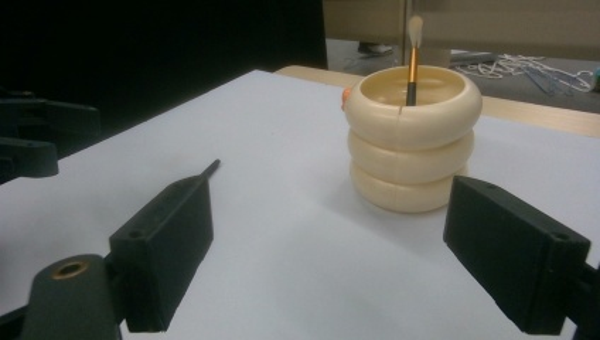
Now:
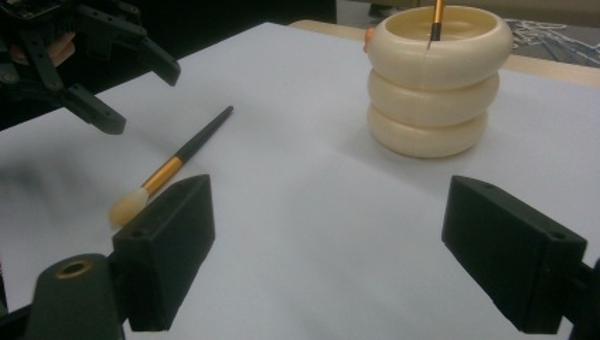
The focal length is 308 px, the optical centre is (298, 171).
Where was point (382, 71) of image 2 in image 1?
[360, 132]
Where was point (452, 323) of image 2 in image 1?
out of view
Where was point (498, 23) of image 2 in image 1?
[466, 84]
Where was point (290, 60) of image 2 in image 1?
[277, 108]
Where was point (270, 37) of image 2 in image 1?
[258, 86]
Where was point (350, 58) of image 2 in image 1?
[335, 106]
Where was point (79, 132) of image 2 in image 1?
[67, 190]
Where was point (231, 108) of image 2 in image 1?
[218, 161]
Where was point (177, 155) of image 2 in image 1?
hidden
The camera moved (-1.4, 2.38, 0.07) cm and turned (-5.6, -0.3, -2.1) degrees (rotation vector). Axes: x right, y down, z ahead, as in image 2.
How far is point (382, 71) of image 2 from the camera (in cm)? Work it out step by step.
Same point in image 1: (360, 132)
Lens distortion: small
Corrected for the turn = (360, 132) rotated by (5.6, 0.3, 2.1) degrees = (365, 103)
Parallax in y = 103 - 71 = 32 px
Pixels from centre = 103 - 171 = -68 px
Depth = (focal length * move down - pixels from centre * move ahead) / parallax = (308 * 2.38 - (-68) * 0.07) / 32 = (733.04 - (-4.76)) / 32 = 737.8 / 32 = 23.1 cm
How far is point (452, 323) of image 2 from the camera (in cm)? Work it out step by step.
Same point in image 1: out of view, so can't triangulate
Depth: about 16.6 cm
